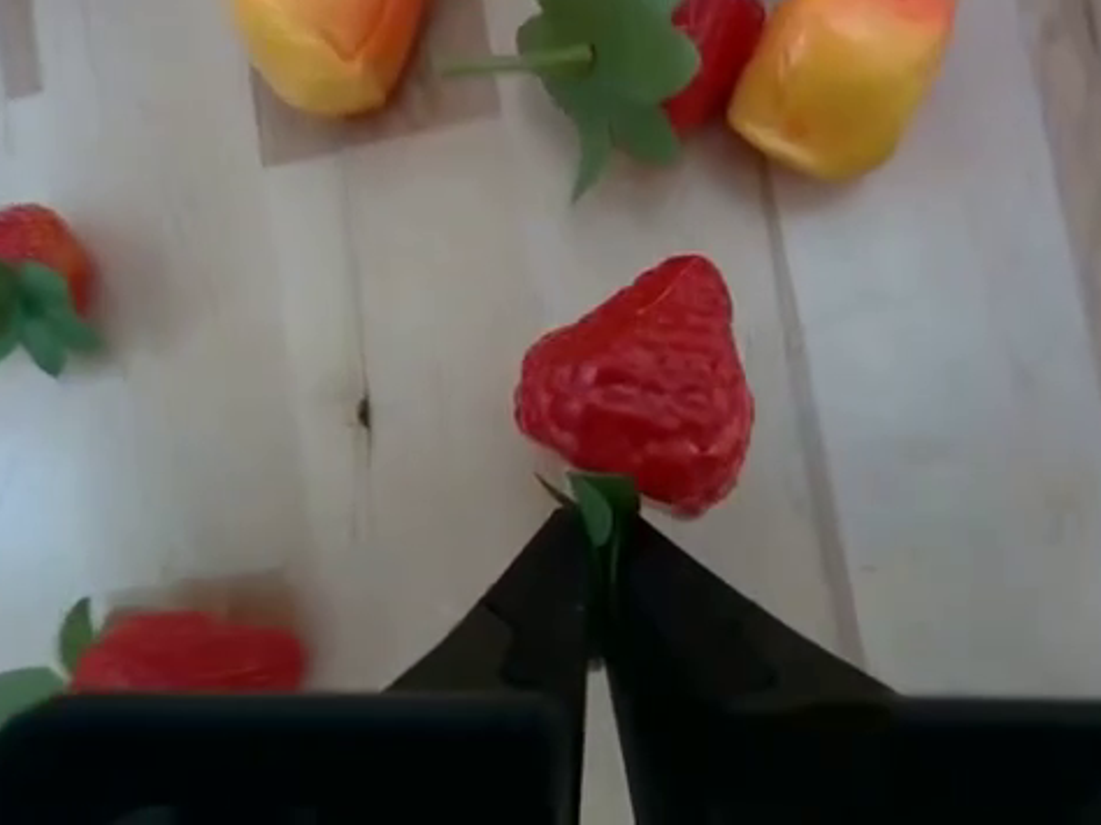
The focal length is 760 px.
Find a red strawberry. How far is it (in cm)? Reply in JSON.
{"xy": [644, 389], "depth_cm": 9.6}
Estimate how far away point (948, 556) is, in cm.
12.1
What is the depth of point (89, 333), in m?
0.135
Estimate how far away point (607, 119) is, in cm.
11.5
